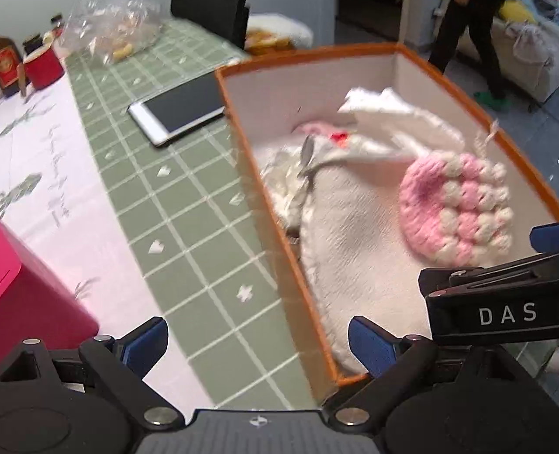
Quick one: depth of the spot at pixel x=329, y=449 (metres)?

0.05 m

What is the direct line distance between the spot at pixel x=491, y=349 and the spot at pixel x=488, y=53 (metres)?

2.07 m

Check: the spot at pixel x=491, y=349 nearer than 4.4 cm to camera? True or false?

False

